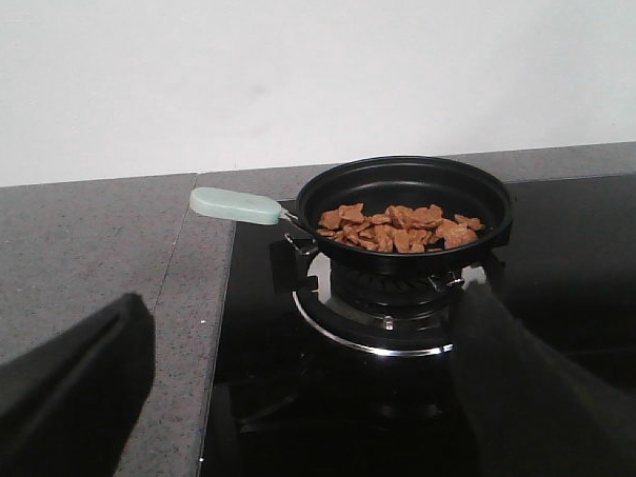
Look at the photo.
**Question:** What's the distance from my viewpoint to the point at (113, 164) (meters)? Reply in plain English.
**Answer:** From where the picture was taken, the point at (113, 164) is about 0.675 metres away.

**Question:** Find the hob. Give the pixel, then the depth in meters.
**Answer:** (295, 396), 0.355 metres

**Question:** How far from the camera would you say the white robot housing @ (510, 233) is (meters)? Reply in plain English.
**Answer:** I'd need a view that shows the white robot housing, and this one doesn't.

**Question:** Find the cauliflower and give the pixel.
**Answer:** I can't find the cauliflower in this picture.

